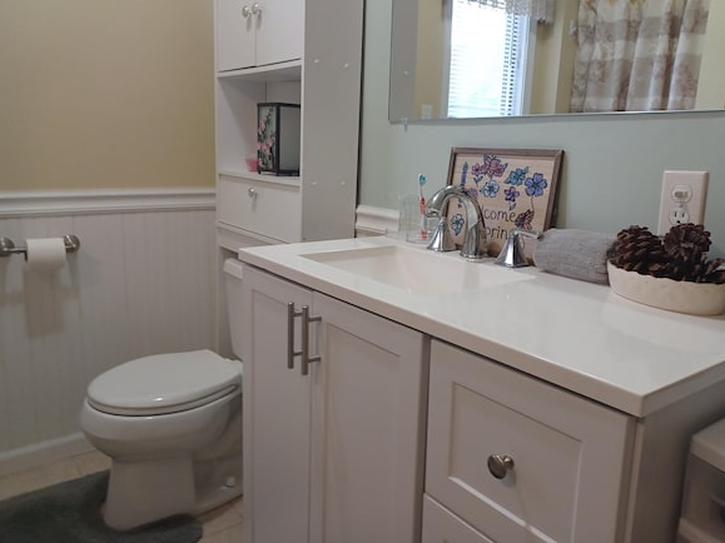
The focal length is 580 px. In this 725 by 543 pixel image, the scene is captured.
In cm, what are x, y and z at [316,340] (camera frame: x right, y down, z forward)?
(-9, 13, 112)

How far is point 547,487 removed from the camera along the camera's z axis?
71 cm

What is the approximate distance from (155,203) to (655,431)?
5.92 feet

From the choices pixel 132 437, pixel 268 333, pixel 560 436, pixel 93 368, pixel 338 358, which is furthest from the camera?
pixel 93 368

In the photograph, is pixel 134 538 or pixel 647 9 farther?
pixel 134 538

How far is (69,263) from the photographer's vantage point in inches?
75.8

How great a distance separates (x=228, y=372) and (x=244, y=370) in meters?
0.33

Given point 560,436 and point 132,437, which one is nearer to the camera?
point 560,436

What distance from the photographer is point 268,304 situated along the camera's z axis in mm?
1262

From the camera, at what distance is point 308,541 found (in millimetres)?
1217

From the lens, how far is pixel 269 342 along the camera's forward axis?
128cm

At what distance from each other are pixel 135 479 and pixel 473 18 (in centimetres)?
154

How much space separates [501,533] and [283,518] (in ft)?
2.23

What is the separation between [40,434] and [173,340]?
0.51 m

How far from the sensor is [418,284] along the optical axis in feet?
4.54

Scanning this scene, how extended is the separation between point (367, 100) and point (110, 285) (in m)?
1.08

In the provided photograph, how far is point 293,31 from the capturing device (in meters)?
1.53

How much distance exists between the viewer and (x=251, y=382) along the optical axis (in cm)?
139

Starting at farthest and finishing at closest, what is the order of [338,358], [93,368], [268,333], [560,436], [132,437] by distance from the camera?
[93,368] > [132,437] > [268,333] > [338,358] > [560,436]

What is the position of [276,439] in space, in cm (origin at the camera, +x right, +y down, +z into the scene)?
(-19, 37, 131)

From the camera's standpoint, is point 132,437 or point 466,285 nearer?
point 466,285

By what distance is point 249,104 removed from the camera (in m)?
2.03

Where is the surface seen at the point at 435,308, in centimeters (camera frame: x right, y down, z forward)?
(11, 6, 88)
